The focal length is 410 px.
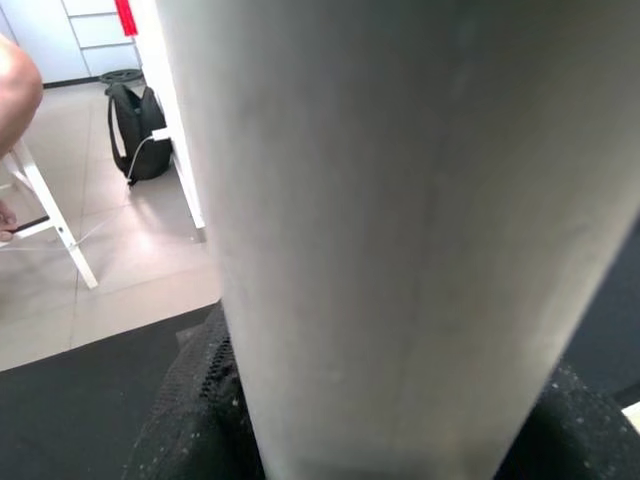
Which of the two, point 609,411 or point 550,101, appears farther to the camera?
point 609,411

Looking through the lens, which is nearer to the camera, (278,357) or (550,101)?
(550,101)

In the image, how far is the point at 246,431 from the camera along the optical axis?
0.063m

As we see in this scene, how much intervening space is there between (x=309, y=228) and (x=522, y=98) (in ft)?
0.078

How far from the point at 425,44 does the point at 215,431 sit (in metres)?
0.057

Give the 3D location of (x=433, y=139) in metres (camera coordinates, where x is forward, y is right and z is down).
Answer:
(0.037, 0.010, -0.009)

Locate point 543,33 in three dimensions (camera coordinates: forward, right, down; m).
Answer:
(0.034, 0.019, -0.017)

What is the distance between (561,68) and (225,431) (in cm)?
6.2

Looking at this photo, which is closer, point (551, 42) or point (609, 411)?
point (551, 42)

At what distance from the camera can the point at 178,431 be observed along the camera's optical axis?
57mm

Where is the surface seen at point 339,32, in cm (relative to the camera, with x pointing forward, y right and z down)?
(3.4, 0.1, -1.7)

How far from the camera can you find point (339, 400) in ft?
0.186

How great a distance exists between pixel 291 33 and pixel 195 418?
0.052m

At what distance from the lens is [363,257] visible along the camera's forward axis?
0.044 metres

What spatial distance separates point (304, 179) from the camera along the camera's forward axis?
0.041 metres

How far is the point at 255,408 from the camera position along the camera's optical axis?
0.058m

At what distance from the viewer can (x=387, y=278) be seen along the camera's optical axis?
0.045m

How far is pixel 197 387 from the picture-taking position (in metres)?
0.062

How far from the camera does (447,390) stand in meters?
0.055

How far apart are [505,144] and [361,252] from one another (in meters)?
0.018
